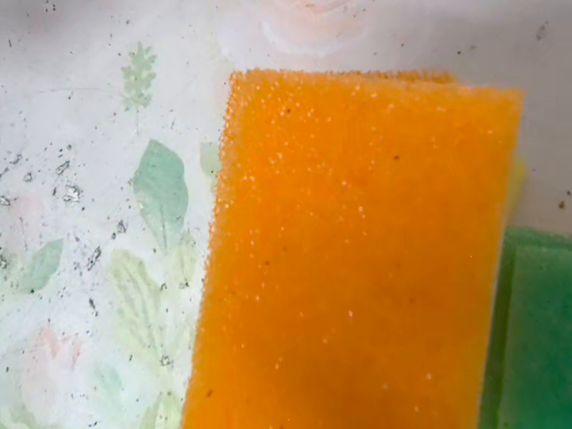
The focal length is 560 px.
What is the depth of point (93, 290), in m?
0.285
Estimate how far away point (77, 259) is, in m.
0.292
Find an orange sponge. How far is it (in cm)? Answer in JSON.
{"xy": [329, 415], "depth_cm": 12.6}
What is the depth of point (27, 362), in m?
0.292
